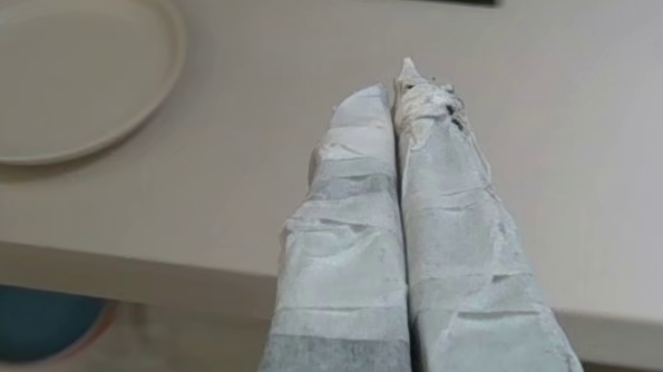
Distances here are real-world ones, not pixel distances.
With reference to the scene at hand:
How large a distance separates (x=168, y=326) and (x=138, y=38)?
424mm

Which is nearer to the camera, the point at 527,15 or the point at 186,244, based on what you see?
the point at 186,244

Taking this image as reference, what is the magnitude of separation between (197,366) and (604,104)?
56.1 centimetres

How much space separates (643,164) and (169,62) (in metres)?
0.354

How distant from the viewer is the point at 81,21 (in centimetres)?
57.3

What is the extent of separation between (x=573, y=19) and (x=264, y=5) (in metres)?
0.254

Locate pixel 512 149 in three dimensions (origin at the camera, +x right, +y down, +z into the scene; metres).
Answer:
(0.128, -0.026, 0.504)

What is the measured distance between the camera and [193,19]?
574mm

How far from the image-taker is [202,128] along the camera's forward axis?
0.514 metres

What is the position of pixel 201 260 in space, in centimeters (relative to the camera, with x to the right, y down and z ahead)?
(-8.2, 4.6, 45.5)

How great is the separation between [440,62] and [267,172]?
6.44 inches

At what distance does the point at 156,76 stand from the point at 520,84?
0.277m

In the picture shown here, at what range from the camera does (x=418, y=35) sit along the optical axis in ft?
1.853

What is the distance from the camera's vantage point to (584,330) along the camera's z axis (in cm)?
45.1

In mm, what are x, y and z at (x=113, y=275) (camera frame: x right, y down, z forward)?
(-144, 59, 477)

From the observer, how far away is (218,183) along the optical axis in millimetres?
488

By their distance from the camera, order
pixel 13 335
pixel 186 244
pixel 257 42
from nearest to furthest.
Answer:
1. pixel 186 244
2. pixel 257 42
3. pixel 13 335

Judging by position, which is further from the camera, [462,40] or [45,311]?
[45,311]

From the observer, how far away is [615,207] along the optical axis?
47.8 centimetres

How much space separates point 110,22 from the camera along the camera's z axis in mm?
572

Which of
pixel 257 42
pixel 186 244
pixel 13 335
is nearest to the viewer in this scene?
pixel 186 244

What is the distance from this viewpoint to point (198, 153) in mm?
501

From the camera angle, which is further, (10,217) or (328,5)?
(328,5)
